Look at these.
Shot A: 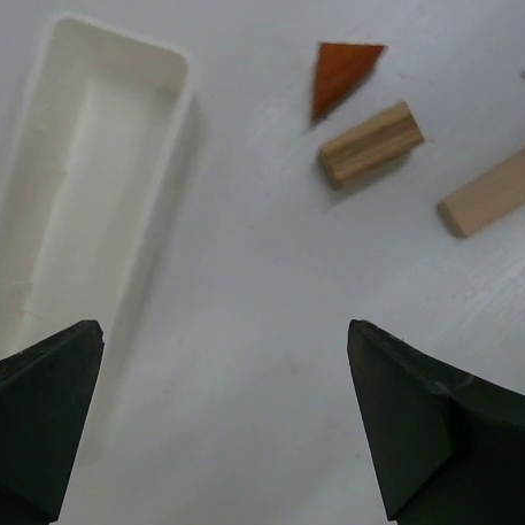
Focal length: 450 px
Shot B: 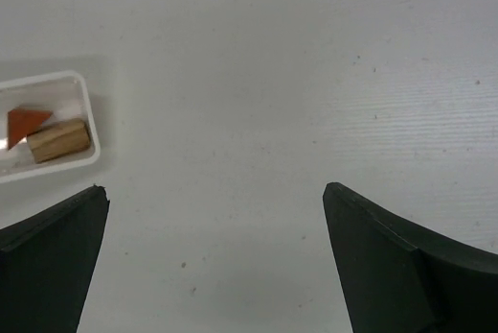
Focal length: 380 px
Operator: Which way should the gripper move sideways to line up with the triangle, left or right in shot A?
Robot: right
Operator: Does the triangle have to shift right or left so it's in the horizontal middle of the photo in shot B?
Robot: right
